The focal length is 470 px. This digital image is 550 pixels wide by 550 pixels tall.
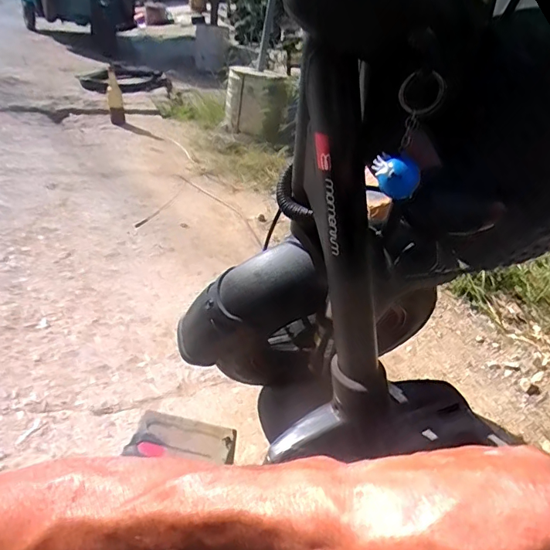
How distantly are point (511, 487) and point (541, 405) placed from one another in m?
0.906

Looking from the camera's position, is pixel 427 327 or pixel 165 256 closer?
pixel 427 327

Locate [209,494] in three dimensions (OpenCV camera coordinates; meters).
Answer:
(-0.028, 0.094, 0.203)

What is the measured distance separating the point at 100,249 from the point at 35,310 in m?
0.310

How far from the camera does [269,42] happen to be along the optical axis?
2260 mm

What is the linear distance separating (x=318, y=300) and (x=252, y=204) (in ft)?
3.479

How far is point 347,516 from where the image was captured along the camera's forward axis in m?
0.177

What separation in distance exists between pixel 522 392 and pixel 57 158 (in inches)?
75.23

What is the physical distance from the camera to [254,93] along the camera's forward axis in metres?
2.187

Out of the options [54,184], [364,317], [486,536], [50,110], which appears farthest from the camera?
[50,110]

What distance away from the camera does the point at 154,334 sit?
107.8 cm

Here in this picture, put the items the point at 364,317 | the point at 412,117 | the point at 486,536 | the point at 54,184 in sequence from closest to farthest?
the point at 486,536 < the point at 412,117 < the point at 364,317 < the point at 54,184

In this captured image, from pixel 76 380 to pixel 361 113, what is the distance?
2.552 ft

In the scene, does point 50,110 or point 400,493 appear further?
point 50,110

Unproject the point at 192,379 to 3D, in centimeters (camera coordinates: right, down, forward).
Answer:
(-16.8, 21.4, 96.8)

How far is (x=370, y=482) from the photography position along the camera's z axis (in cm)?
18.6

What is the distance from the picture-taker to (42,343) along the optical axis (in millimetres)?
1012

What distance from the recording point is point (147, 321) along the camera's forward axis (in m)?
1.115

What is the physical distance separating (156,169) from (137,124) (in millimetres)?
706

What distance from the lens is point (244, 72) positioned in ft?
6.936

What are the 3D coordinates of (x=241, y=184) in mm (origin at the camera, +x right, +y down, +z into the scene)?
(-130, -352, 1836)

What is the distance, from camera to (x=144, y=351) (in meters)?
1.028
